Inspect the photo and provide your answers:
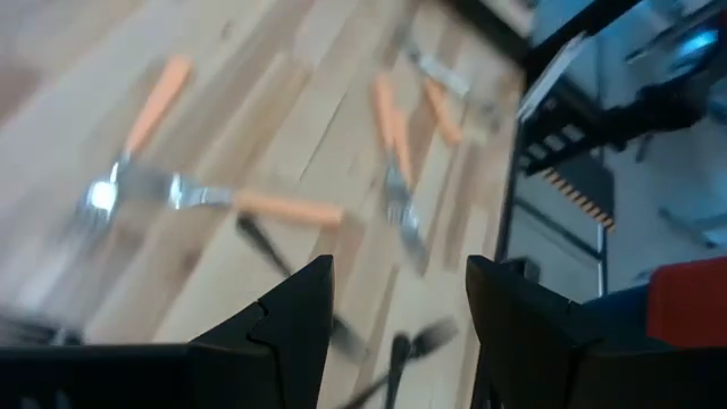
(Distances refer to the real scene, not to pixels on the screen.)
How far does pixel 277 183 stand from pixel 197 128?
0.091 metres

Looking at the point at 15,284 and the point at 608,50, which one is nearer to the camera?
the point at 15,284

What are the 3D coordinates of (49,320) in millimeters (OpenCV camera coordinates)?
(-222, 79, 255)

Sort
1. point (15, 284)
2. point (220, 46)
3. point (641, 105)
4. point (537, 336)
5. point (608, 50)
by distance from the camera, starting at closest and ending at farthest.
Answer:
1. point (537, 336)
2. point (15, 284)
3. point (220, 46)
4. point (641, 105)
5. point (608, 50)

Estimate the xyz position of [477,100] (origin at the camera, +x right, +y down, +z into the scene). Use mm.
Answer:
(176, -171, 584)

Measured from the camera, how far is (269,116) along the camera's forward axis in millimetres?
394

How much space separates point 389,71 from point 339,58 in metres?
0.076

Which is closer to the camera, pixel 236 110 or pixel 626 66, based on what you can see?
pixel 236 110

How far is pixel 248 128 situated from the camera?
0.377 m

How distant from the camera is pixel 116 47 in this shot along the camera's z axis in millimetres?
339

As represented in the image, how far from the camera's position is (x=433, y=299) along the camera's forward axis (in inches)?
16.44

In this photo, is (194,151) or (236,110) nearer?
(194,151)

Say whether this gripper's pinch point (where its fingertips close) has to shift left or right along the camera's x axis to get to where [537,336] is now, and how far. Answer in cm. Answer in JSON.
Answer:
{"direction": "right", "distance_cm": 2.2}

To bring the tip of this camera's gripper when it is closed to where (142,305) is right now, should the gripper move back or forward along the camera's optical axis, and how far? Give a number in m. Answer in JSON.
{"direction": "forward", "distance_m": 0.175}

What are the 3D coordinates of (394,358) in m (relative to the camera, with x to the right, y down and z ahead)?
(0.028, 0.151, 0.370)

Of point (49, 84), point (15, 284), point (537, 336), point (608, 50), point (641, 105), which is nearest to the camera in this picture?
point (537, 336)

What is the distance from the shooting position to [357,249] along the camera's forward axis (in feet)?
1.284

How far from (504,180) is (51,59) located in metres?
0.541

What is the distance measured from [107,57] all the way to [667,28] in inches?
189.88

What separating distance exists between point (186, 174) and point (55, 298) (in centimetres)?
13.3

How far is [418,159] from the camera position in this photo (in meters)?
0.478

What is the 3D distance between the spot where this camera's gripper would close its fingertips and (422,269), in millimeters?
323

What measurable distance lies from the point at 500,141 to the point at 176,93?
1.493 ft

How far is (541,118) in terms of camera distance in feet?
2.468

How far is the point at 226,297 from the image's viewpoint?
1.034 ft

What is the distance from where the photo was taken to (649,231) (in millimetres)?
2661

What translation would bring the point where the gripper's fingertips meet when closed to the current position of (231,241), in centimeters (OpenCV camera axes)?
(-13.3, 1.1, 22.2)
